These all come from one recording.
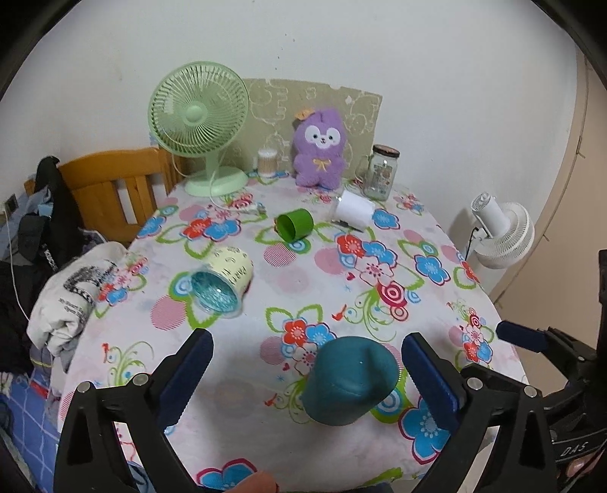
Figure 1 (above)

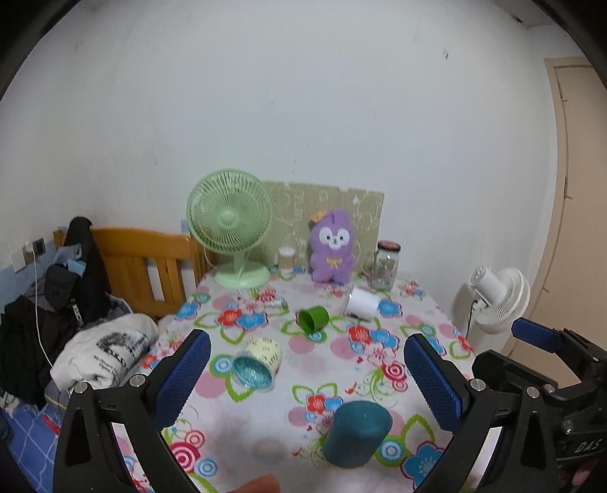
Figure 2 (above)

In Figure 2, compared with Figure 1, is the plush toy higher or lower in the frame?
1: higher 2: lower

2

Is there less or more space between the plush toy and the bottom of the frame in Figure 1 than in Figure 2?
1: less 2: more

2

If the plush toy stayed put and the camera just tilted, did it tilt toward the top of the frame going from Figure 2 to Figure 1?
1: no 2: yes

1

